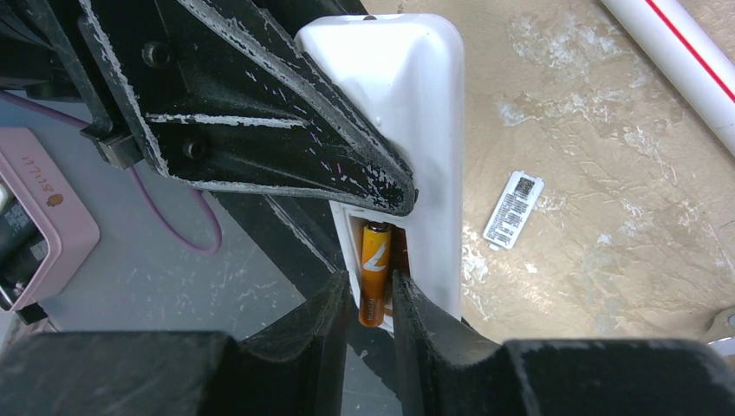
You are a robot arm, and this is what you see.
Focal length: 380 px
**Question:** What's the range from the camera to the battery @ (374,269)? Use a full sentence.
**Answer:** Looking through the camera, the battery @ (374,269) is about 136 mm away.

**Question:** What's the difference between how far the point at (72,233) is and how far the point at (402,61) is from the camera? Use a full sentence.
**Answer:** How much farther the point at (72,233) is than the point at (402,61) from the camera: 355 mm.

**Question:** Let me know the depth of the point at (115,263). Use a full sentence.
**Answer:** The estimated depth of the point at (115,263) from the camera is 476 mm.

**Question:** Is the point at (14,212) less than 260 mm from the camera? (yes/no)
**Answer:** No

